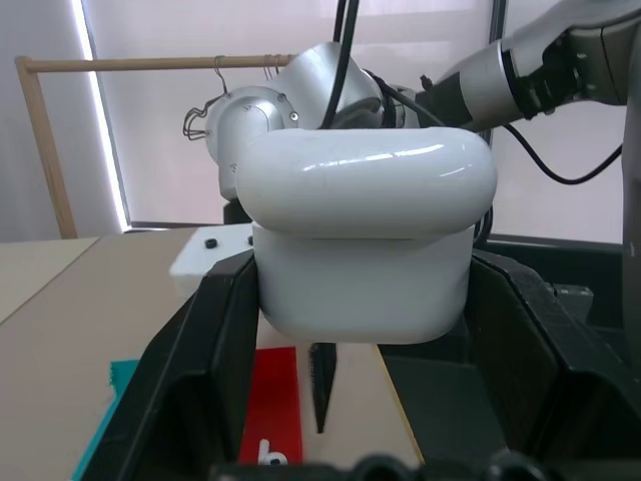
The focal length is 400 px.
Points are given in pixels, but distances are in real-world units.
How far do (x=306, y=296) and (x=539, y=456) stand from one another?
5.3 centimetres

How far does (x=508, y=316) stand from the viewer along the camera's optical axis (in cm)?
7.3

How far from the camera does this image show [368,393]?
30.4 cm

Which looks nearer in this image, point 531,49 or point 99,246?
point 531,49

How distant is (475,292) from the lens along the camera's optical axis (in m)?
0.089

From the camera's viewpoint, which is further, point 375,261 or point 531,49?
point 531,49

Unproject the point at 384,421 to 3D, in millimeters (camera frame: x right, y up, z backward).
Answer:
(44, -128, -278)

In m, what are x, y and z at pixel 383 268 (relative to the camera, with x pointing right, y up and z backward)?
(0.013, -0.006, -0.086)

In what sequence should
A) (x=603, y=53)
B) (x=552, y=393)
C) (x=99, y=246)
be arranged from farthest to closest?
(x=99, y=246) → (x=603, y=53) → (x=552, y=393)

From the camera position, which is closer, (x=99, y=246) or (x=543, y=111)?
(x=543, y=111)

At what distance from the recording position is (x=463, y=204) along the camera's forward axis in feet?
0.242

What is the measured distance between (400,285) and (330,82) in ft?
0.635

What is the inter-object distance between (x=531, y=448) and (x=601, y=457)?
0.033 ft

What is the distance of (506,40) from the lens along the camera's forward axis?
303 millimetres

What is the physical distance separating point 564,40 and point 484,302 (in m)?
0.272

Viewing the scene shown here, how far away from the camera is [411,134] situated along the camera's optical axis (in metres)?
0.077

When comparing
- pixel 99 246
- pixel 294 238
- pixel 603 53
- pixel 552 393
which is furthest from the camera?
pixel 99 246

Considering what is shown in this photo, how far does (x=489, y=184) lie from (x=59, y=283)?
60.1 cm

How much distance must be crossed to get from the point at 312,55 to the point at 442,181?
0.210 meters

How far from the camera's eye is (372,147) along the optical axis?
7.5cm

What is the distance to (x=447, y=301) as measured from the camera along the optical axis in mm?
87

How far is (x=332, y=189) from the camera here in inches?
2.92

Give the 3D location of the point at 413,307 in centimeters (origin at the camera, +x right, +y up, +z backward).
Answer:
(2.0, -1.5, -8.7)
